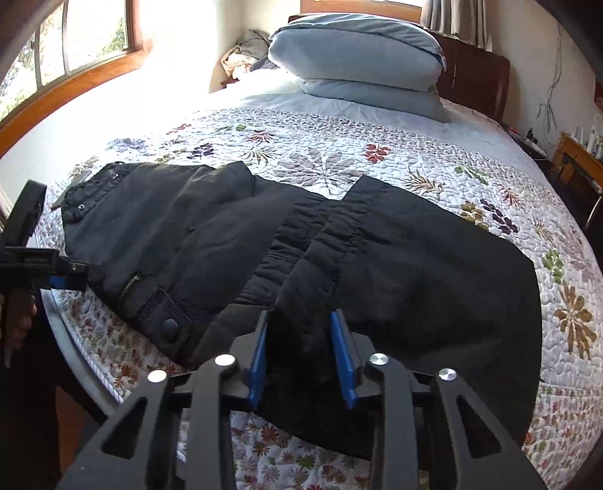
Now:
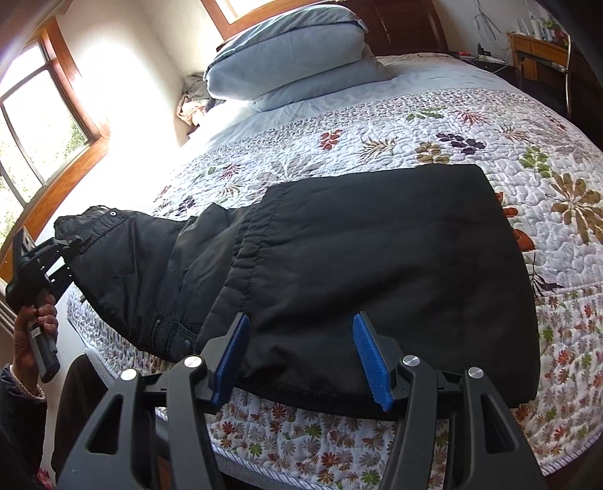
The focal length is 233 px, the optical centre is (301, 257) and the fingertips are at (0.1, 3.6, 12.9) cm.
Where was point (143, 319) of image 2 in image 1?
[114, 265]
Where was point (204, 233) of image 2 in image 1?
[224, 192]
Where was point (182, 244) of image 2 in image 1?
[193, 194]
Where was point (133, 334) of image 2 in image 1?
[97, 279]
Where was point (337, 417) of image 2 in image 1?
[335, 454]
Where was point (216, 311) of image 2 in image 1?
[246, 303]
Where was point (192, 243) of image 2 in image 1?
[206, 198]
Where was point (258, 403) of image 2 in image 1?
[245, 417]
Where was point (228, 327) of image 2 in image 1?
[255, 325]
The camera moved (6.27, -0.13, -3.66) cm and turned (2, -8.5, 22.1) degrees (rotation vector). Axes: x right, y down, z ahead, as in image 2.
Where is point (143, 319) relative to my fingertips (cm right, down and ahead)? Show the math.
Same point in image 1: (114, 265)
Lens distortion: too large to triangulate
Depth ≈ 22.0 cm
Right of the camera ≈ -18.6 cm
Down from the camera ≈ 7.3 cm
Offset = (right, down, depth) - fingertips = (-18.6, 7.3, 22.0) - (0.1, 3.6, 12.9) = (-18.7, 3.7, 9.1) cm
Between the fingers? no
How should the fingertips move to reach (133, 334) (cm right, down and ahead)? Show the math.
Same point in image 1: (97, 279)
Lens distortion: too large to triangulate
Depth ≈ 21.2 cm
Right of the camera ≈ -20.0 cm
Down from the camera ≈ 9.2 cm
Offset = (right, down, depth) - fingertips = (-20.0, 9.2, 21.2) - (0.1, 3.6, 12.9) = (-20.1, 5.6, 8.3) cm
Between the fingers? no
